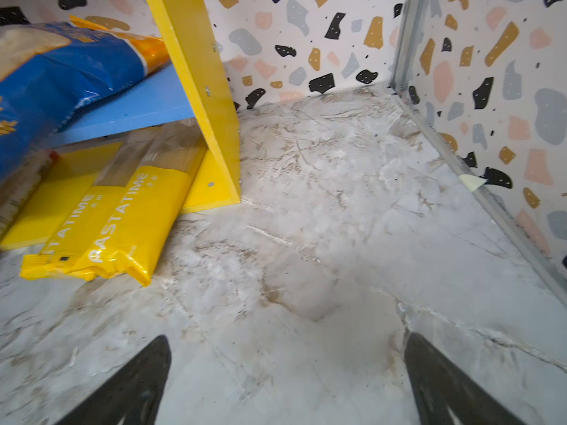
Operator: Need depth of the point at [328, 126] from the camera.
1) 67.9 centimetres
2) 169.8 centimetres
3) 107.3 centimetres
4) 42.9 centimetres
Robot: 4
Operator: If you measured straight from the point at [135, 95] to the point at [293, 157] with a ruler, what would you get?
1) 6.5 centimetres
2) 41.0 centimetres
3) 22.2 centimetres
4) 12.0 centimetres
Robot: 3
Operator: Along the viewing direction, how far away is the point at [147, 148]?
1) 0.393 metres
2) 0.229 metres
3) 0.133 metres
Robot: 1
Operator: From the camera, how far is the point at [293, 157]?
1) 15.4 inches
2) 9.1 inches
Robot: 1
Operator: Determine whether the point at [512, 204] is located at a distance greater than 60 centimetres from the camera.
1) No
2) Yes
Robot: 1
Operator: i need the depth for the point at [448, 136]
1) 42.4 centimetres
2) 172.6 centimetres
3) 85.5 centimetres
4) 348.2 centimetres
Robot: 1
